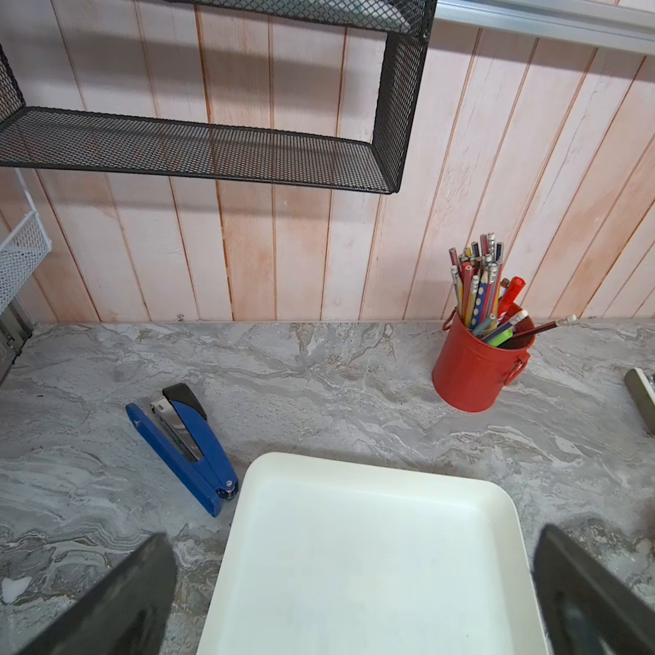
[request] If the camera had to face away from the blue stapler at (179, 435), which way would it rotate, left or right?
[reply] Right
[request] To slide the blue stapler toward the centre of the photo, which side of it should you push on, left or right?
[reply] Left
